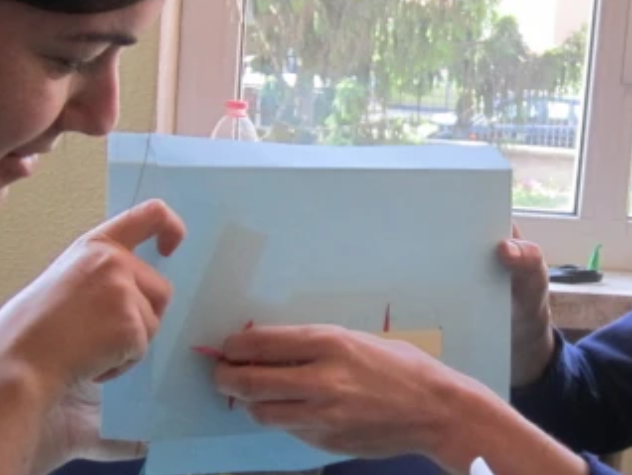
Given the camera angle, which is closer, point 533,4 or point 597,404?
point 597,404

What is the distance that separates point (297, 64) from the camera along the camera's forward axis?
1.81m

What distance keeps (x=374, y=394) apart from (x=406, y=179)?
0.18m

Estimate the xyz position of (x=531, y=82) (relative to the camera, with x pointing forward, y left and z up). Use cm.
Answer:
(181, -36, 26)

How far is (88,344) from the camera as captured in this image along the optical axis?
2.49 feet

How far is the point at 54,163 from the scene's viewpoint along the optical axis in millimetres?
1590

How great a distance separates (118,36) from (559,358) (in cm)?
70

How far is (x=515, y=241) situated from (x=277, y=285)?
0.75ft

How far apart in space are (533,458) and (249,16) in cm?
110

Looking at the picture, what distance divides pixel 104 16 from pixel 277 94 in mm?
1105

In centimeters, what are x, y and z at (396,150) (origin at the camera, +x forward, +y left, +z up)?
(100, -7, 8)

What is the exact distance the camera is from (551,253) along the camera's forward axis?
186 centimetres

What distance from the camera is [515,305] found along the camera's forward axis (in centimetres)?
111

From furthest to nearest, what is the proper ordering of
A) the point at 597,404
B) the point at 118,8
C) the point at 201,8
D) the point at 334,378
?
the point at 201,8 > the point at 597,404 > the point at 334,378 > the point at 118,8

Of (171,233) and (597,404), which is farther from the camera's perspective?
(597,404)

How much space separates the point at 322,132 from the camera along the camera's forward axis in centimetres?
182

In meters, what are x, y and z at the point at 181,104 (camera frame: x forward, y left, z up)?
(1.79, 0.21, 0.21)

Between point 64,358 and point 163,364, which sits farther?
point 163,364

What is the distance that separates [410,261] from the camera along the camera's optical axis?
942 mm

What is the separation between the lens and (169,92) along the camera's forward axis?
173 centimetres

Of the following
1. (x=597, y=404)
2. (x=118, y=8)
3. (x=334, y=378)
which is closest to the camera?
(x=118, y=8)

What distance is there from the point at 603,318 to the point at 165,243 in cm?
99

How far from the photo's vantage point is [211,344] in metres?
0.89
